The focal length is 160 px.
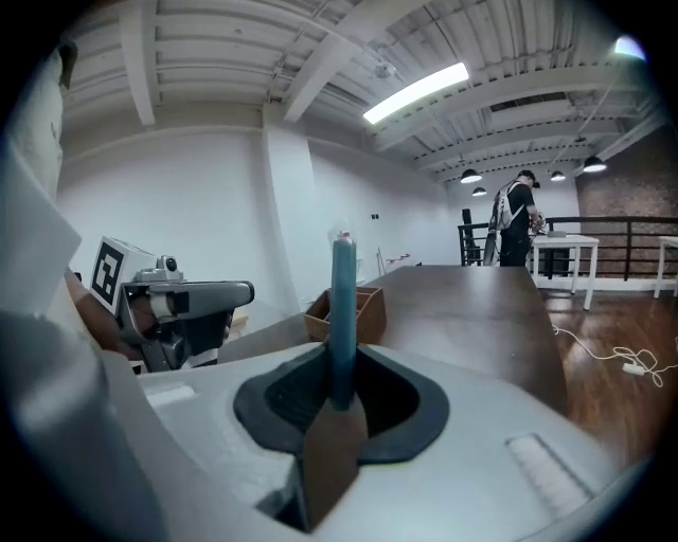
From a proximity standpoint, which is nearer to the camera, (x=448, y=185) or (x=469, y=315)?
(x=469, y=315)

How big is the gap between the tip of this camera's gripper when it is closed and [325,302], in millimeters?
419

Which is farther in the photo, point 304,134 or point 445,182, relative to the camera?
point 445,182

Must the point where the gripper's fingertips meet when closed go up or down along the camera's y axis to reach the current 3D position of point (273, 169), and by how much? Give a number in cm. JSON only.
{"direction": "up", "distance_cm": 107.5}

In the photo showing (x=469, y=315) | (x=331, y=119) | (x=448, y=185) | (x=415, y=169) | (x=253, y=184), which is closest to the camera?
(x=469, y=315)

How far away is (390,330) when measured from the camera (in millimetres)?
418

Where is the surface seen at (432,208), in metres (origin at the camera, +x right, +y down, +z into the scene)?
(2.605, -1.758, 4.241)

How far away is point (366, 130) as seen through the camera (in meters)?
2.324

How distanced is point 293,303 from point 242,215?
1137mm

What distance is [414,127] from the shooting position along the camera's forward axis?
1.980 metres

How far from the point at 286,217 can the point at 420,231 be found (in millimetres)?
3296

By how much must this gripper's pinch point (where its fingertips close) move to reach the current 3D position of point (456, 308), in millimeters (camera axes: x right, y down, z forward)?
(359, 77, 333)

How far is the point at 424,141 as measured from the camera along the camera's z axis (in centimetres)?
275.9

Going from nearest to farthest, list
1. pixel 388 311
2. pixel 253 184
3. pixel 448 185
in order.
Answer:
pixel 388 311, pixel 253 184, pixel 448 185

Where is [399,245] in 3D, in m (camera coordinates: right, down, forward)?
(1.146, -0.464, 3.198)

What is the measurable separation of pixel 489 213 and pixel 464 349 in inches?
240.13

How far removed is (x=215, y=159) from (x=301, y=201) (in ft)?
3.576

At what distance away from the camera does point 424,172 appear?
3.993m

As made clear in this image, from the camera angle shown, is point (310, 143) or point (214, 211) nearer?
point (214, 211)

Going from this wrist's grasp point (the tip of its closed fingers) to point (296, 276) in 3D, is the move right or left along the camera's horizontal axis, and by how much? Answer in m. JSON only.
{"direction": "left", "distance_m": 0.504}

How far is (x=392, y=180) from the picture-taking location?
3.055 m

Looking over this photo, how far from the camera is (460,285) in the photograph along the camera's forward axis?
1.995 feet

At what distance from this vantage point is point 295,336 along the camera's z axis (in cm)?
47.7

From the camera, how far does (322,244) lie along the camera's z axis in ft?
6.052

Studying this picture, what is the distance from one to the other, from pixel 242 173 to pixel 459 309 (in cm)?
215.7

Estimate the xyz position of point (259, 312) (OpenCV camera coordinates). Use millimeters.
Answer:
(-959, 510, 1651)

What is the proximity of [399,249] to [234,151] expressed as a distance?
10.305ft
